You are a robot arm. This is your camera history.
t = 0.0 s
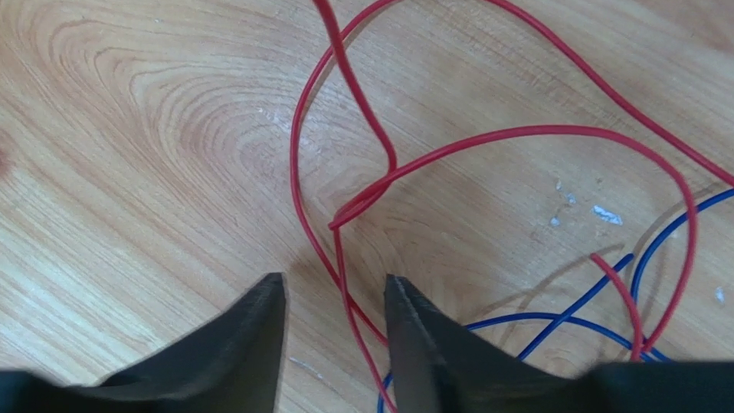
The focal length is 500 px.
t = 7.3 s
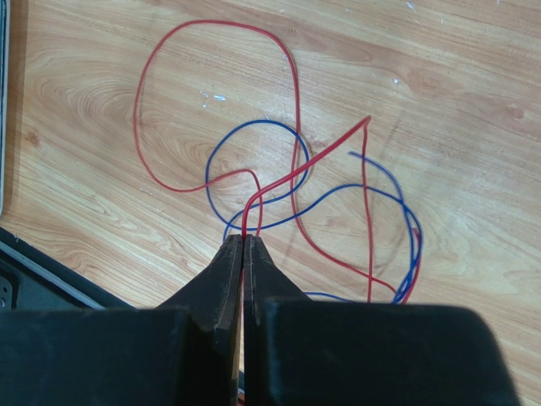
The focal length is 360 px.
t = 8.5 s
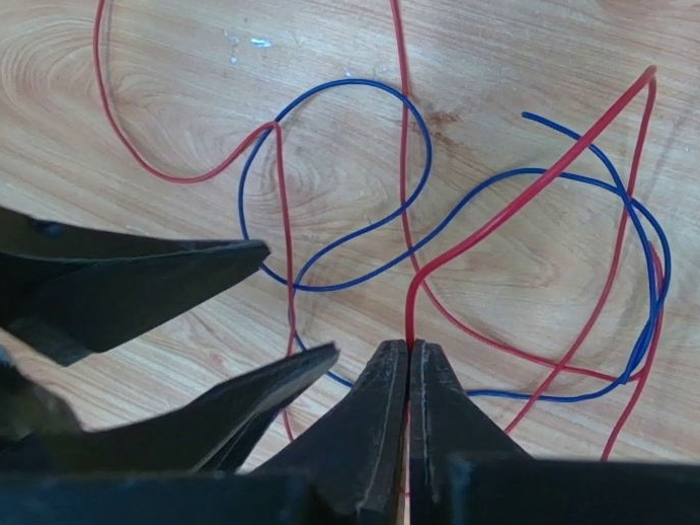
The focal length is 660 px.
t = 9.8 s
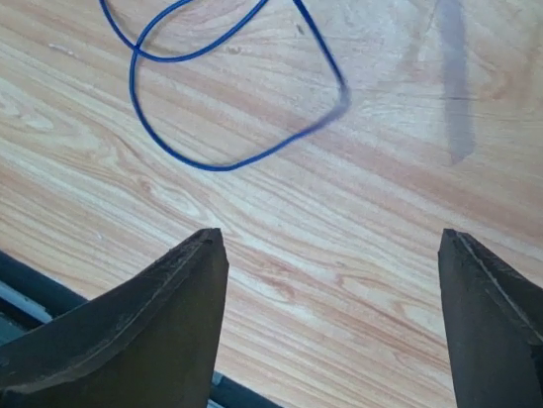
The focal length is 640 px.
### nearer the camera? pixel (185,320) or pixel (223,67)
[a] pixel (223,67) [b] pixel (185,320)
b

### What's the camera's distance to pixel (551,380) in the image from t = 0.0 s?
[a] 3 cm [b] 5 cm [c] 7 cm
c

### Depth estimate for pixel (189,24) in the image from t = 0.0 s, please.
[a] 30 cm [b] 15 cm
b

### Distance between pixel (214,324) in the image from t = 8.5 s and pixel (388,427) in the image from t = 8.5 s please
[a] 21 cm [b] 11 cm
a

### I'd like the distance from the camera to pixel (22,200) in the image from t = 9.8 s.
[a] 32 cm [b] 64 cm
a

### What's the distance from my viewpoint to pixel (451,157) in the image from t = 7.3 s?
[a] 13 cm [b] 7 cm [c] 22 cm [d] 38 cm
c

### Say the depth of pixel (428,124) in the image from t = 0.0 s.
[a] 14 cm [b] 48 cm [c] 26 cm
a

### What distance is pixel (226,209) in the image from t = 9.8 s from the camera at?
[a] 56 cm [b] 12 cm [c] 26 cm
c

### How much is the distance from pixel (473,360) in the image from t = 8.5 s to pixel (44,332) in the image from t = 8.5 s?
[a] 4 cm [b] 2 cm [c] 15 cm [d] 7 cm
c

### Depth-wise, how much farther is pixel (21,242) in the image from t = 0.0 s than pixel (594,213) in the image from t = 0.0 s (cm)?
3 cm

